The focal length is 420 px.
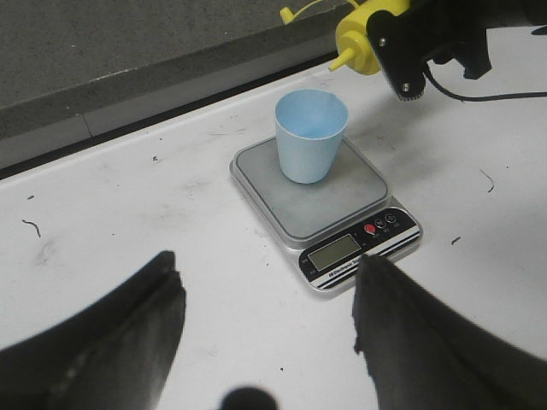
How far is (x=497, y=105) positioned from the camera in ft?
2.04

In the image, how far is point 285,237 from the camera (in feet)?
1.41

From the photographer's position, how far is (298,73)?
664 mm

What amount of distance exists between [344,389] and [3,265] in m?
0.36

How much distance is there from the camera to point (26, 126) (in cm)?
48.1

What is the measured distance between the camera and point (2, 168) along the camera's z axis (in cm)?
51.7

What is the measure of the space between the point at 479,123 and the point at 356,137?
179 millimetres

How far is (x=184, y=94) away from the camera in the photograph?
0.58m

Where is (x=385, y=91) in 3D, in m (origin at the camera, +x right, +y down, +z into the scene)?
(0.168, -0.143, 0.638)

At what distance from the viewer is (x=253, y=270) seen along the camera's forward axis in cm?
44.0

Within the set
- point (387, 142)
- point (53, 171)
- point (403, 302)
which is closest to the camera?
point (403, 302)

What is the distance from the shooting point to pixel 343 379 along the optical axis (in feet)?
1.23

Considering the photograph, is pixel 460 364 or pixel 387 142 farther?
pixel 387 142

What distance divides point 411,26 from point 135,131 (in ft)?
1.24

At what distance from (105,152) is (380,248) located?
362mm

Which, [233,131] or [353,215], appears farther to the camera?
[233,131]

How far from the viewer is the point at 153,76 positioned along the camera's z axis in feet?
1.71

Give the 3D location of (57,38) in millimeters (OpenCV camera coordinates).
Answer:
(-274, -187, 535)

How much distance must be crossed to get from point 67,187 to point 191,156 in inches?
5.96

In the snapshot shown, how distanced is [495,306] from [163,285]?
16.43 inches

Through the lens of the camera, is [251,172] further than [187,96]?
No

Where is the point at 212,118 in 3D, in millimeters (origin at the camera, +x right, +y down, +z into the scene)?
(-87, -95, 590)

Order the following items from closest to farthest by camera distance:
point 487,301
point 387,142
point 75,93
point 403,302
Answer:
point 403,302, point 487,301, point 75,93, point 387,142
